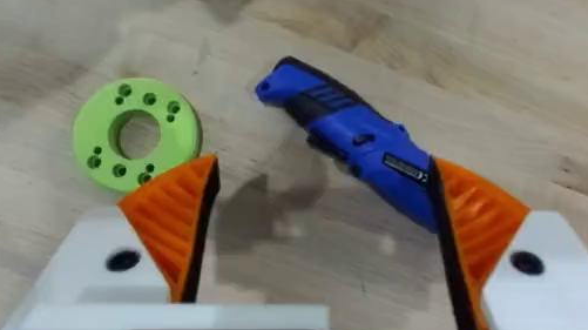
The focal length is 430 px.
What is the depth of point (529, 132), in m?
0.37
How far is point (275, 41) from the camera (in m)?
0.36
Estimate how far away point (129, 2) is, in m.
0.35
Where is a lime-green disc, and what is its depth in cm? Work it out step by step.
Position in the image: (129, 96)
Endpoints: (76, 161), (187, 101)
Size in the image = √((187 − 76)² + (161 − 101)²) = 126 px
Real size ≈ 9.1 cm
Depth = focal length × real size ÷ size in the image = 430 × 9.1 ÷ 126 = 31.1 cm
